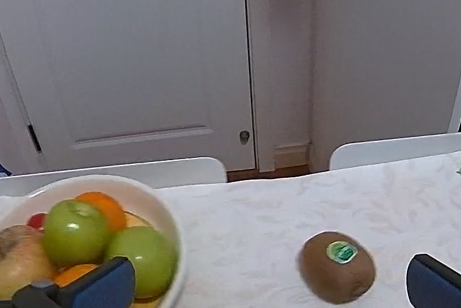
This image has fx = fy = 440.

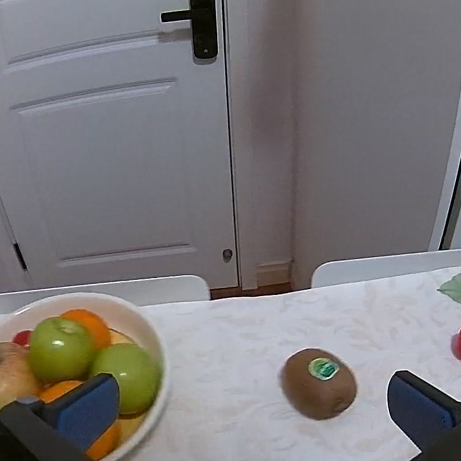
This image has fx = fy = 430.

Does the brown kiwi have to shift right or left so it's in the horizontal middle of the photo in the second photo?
left

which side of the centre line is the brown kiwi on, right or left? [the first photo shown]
right

